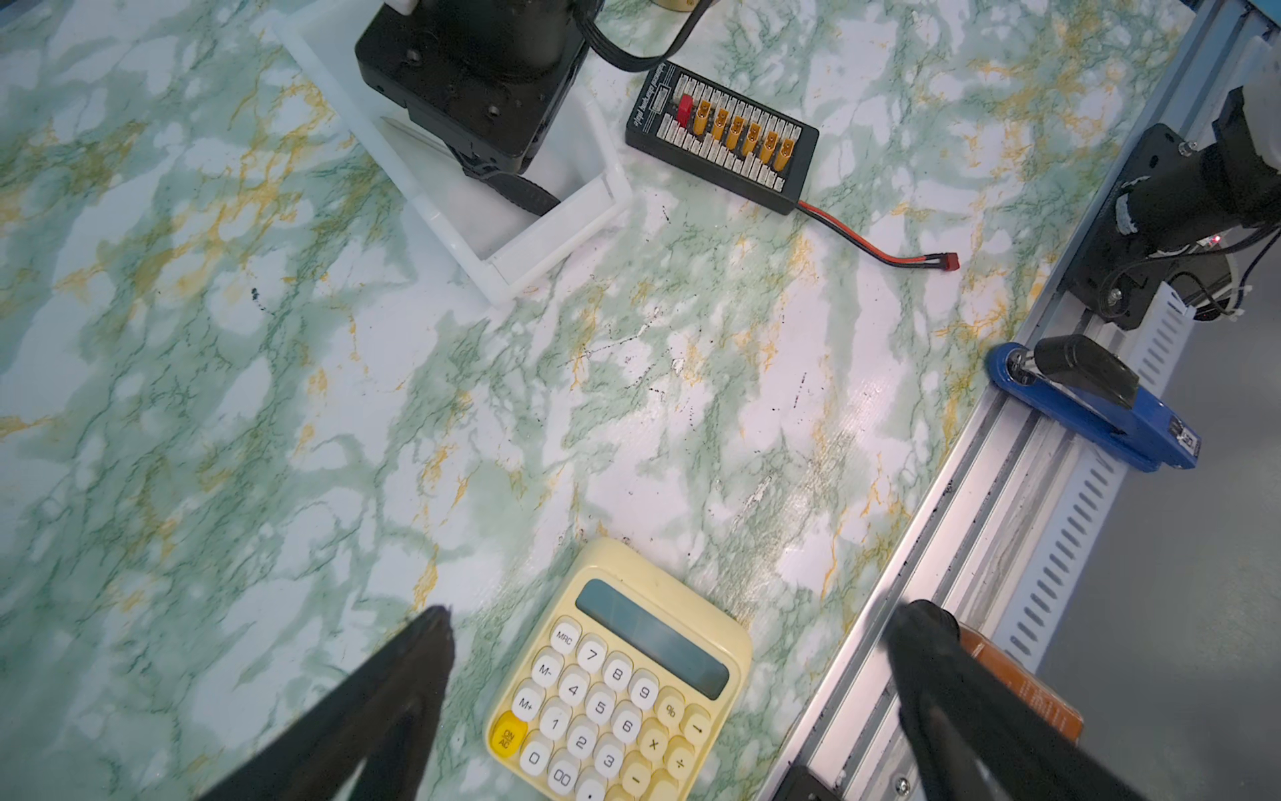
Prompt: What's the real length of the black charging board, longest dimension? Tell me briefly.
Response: Around 14.2 centimetres long.

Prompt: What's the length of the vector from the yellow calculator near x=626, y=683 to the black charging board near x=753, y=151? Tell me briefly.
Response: Roughly 35.8 centimetres.

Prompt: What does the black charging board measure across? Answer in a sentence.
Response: It's about 7.0 centimetres across.

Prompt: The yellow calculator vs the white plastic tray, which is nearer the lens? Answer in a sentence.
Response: The yellow calculator is nearer.

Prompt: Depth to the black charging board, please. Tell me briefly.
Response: Maybe 35.4 centimetres.

